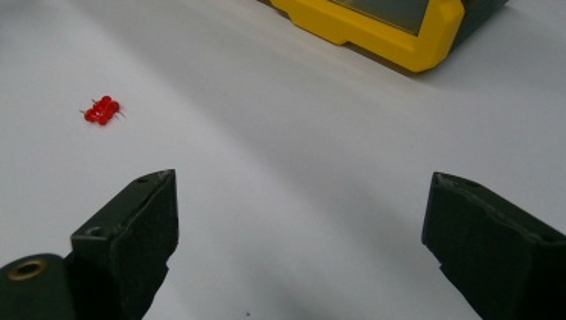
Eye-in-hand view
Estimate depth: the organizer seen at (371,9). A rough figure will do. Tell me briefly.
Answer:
Somewhere near 245 millimeters.
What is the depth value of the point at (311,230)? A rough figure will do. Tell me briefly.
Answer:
The point at (311,230) sits about 171 millimeters away.
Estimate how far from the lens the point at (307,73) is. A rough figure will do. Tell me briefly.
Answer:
Approximately 248 millimeters.
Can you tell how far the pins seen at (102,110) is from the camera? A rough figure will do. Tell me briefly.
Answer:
Somewhere near 230 millimeters.
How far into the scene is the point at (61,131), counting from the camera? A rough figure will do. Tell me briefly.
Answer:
The camera is 227 millimeters from the point at (61,131).
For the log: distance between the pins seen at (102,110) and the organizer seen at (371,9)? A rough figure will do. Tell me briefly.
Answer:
Around 207 millimeters, point to point.
